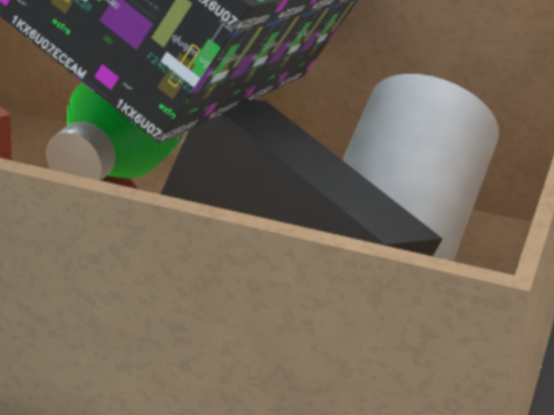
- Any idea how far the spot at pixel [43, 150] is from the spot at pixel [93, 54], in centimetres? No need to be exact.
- 30 cm
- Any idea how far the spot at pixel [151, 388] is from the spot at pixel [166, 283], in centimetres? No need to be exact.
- 6 cm
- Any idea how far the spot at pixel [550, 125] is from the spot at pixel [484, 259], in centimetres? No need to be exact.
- 8 cm
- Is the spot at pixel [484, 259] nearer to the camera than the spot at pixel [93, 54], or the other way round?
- the spot at pixel [93, 54]
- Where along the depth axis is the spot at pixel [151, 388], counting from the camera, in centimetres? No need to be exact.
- 46 cm
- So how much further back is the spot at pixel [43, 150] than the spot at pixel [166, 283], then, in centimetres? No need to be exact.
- 30 cm
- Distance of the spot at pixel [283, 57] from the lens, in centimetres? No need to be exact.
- 52 cm
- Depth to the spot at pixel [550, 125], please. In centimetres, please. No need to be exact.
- 62 cm
